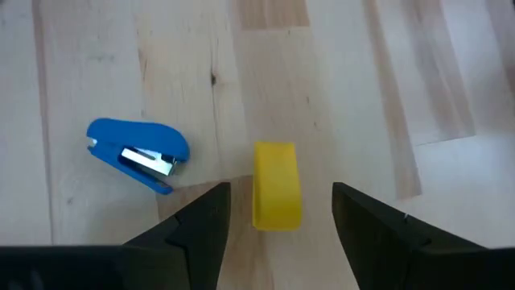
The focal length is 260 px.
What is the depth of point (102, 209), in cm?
11.2
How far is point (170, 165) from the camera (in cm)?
10.7
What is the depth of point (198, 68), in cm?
12.7
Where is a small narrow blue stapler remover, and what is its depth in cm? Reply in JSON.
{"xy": [133, 144], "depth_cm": 10.2}
